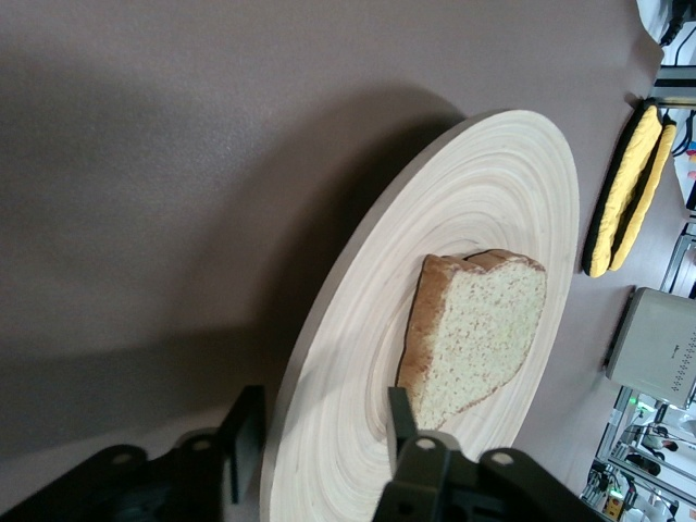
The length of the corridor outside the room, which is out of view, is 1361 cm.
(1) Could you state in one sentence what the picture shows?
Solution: The picture shows a tilted, close view of a food item on a round, pale dish, with black gripper parts near it.
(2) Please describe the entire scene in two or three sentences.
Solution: A slice of bread with a brown crust rests on a round, pale plate with a swirling grain, which sits on a greyish-brown surface. Black gripper parts extend in from the bottom edge, and a broad shadow falls across the surface to the left. On the right are a yellow and black padded item, a light-coloured box-like object and a cluttered background.
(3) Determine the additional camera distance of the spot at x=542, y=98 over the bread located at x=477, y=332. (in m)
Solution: approximately 0.057 metres
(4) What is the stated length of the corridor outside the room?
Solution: The stated length of the corridor is 1361 cm.
